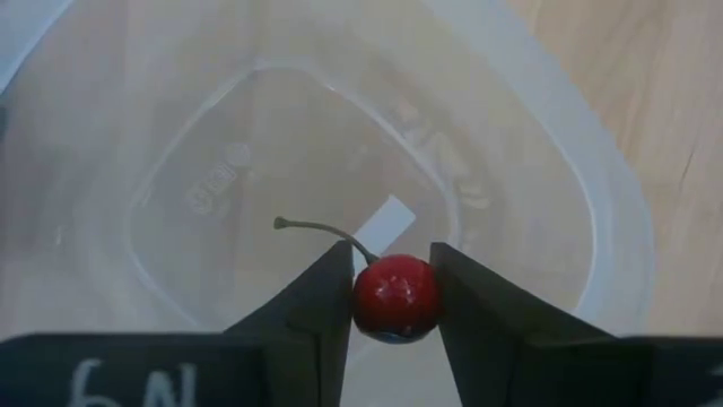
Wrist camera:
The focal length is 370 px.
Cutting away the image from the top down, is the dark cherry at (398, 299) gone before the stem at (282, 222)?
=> no
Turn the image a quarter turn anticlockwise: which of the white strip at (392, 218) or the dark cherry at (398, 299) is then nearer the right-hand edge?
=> the dark cherry
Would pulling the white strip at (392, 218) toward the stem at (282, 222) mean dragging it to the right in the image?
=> no
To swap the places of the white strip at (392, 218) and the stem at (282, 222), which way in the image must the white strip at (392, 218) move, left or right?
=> left
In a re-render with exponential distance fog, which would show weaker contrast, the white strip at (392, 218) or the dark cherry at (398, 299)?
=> the white strip
